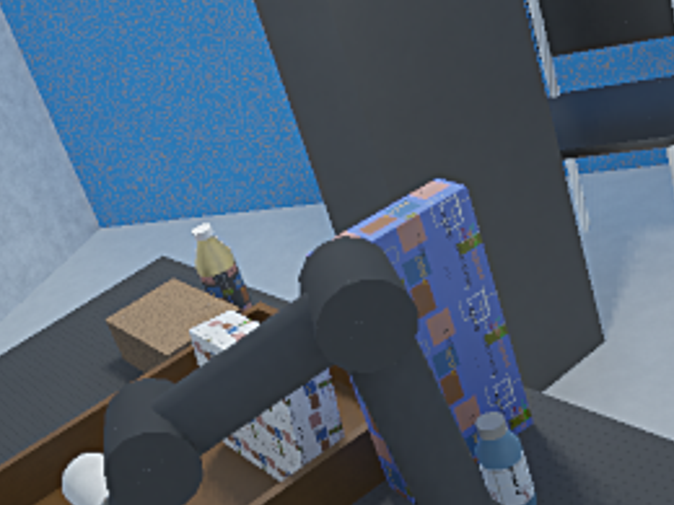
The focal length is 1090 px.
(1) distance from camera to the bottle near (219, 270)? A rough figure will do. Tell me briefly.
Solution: Depth: 5 ft.
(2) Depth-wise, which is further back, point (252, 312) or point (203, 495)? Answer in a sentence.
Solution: Point (252, 312) is more distant.
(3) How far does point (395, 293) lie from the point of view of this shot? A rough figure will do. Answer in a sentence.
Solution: The depth is 3 ft.
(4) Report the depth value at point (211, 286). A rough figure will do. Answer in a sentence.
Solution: Its depth is about 6 ft.
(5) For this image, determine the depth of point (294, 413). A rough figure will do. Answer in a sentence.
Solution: I'd estimate 4 ft.
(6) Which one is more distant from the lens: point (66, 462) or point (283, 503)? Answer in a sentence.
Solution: That would be point (66, 462).
